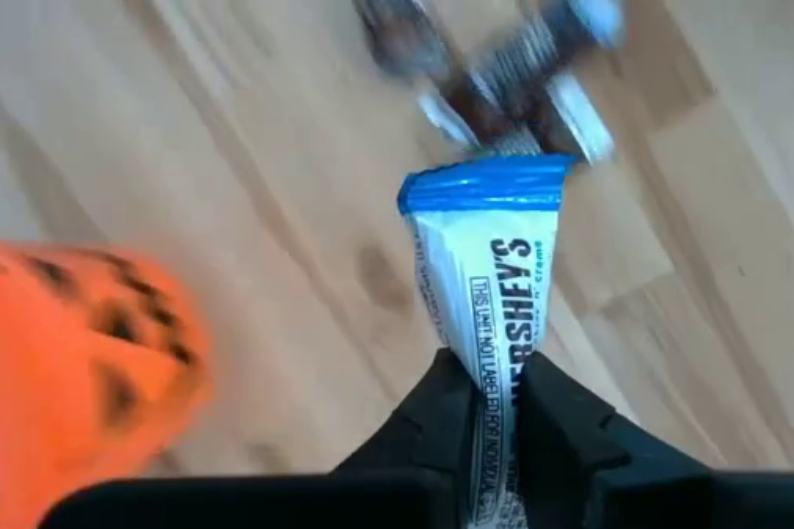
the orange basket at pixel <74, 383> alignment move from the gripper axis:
Left: 0.137 m, down: 0.036 m
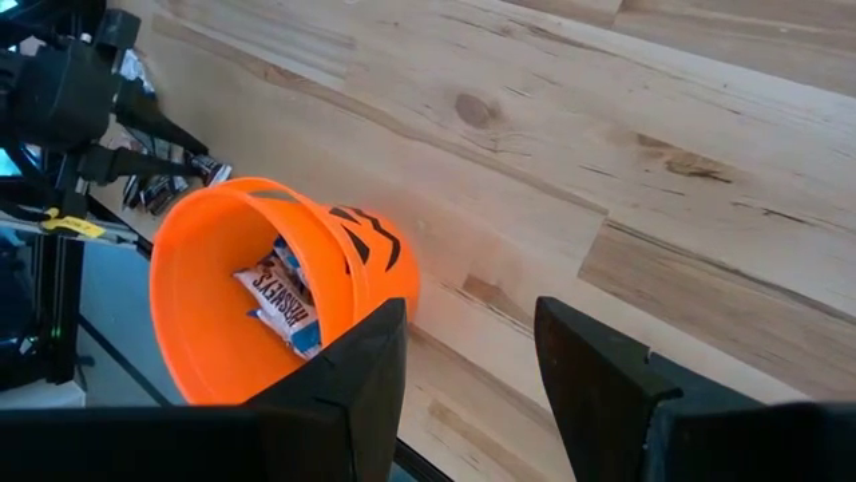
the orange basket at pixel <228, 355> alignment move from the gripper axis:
Left: 0.151 m, down: 0.119 m
